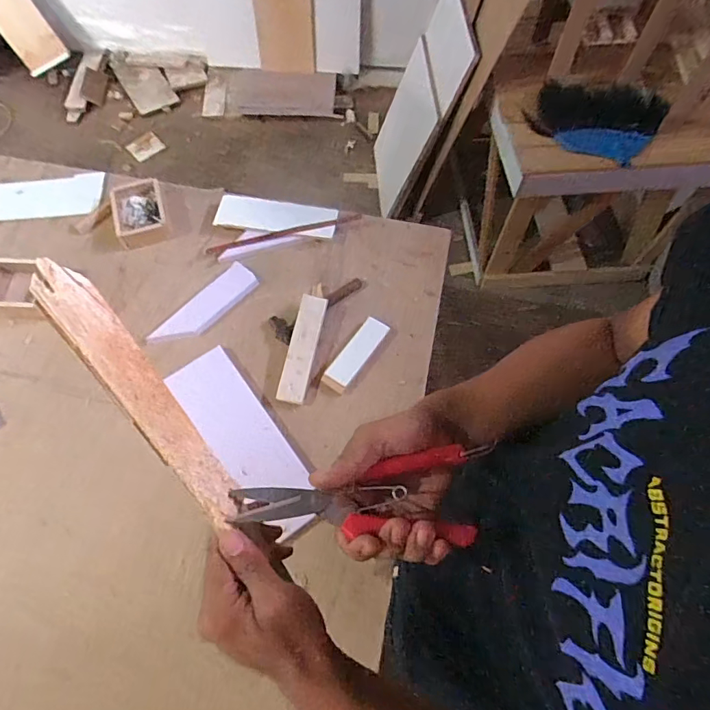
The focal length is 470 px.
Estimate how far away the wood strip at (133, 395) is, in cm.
32.2
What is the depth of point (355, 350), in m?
0.802
